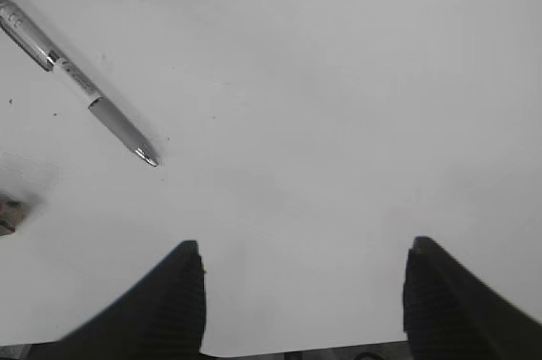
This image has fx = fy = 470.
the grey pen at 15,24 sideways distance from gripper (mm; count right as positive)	-174
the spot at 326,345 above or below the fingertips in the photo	below
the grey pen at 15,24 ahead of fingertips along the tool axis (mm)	206
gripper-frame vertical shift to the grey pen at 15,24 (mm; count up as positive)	26
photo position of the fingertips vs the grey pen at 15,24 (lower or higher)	lower
